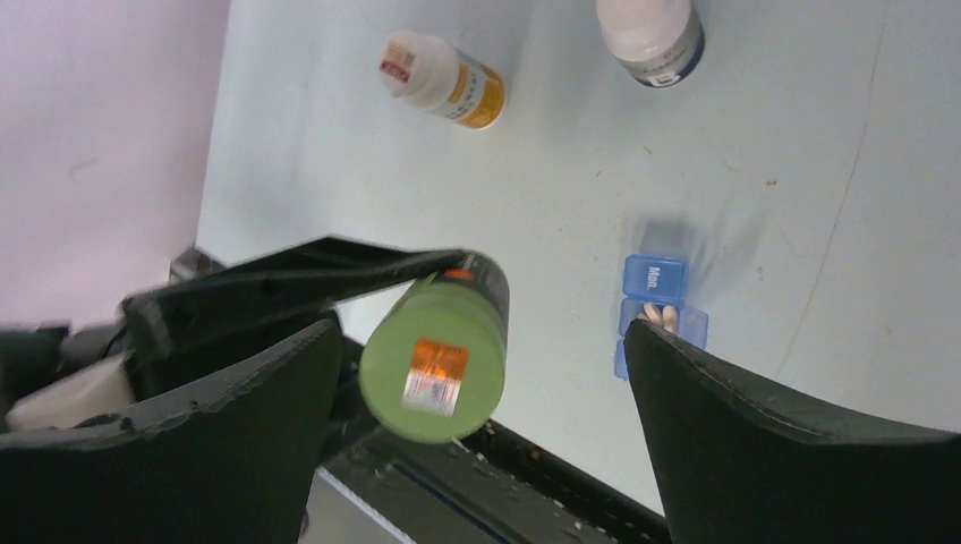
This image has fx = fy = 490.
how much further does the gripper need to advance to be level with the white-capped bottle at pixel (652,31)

roughly 184 millimeters

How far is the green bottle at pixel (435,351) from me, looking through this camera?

roughly 163 millimeters

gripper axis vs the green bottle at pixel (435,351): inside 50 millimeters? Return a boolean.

true

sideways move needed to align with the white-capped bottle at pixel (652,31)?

90 millimeters to the right

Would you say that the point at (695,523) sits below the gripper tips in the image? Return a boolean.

true

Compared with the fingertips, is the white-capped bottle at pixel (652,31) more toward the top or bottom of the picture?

top

